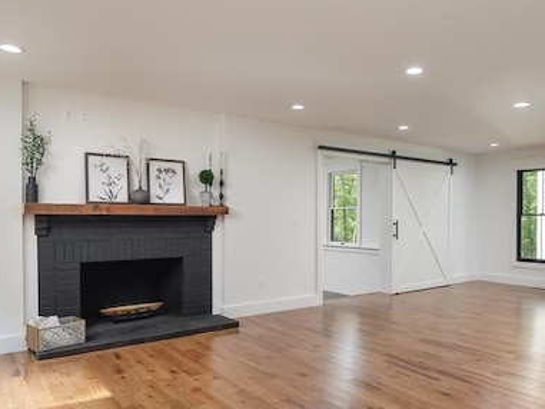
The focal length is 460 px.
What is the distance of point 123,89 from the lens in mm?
4860

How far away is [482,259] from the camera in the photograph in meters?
8.75

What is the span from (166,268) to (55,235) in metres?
1.38

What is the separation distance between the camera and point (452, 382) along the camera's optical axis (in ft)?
11.0

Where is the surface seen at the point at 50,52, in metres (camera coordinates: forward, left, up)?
(3.86, 1.68, 1.17)

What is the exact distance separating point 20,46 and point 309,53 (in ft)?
7.07

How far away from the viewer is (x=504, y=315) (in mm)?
5617

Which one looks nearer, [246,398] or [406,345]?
[246,398]

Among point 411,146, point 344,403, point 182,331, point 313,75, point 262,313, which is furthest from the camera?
point 411,146

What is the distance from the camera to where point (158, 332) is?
484 cm

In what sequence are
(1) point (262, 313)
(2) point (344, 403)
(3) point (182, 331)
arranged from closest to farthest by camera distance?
(2) point (344, 403) < (3) point (182, 331) < (1) point (262, 313)

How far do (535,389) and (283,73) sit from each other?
10.6 ft

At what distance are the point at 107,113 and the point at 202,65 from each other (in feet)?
5.49

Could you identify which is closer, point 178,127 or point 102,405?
point 102,405

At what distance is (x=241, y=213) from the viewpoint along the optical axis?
5.96m

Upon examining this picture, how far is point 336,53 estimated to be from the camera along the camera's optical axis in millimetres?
3591

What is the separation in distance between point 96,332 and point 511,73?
4.64 m

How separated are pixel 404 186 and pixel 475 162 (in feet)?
7.49

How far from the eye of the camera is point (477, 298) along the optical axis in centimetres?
688

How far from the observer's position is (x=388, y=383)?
336cm

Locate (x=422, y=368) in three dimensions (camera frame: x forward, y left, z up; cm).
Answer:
(368, -125, -136)

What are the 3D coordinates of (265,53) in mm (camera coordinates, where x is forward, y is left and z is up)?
(3668, 40, 1163)

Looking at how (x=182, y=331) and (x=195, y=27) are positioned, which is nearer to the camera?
(x=195, y=27)
